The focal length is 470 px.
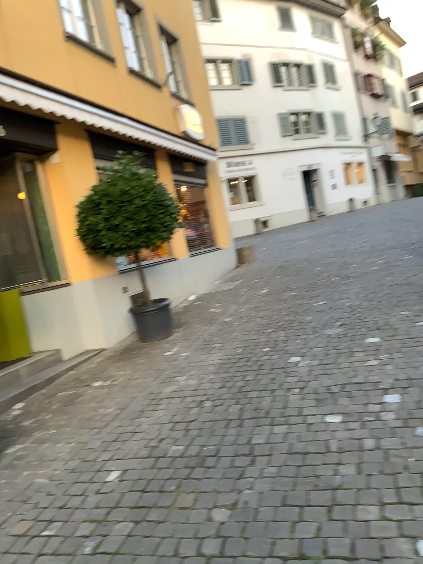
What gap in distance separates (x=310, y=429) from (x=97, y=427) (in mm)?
1613

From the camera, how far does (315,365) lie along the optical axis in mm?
3854

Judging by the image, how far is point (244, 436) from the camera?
2.89 metres

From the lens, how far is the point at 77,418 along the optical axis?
12.3 ft

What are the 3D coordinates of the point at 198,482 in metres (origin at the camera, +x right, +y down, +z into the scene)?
(-0.06, 1.09, 2.49)

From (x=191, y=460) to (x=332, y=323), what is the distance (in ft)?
8.69

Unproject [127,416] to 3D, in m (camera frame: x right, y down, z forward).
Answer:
(-0.63, 1.07, 3.60)

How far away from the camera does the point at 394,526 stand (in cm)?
190

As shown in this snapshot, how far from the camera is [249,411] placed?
127 inches

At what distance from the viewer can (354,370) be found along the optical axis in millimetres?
3574

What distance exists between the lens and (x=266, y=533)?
2018mm

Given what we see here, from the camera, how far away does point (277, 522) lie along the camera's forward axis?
2066mm

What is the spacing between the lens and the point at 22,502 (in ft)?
8.78

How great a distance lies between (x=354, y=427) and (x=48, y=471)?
1904mm

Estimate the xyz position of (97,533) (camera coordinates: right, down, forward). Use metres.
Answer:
(-0.54, 1.23, 2.25)
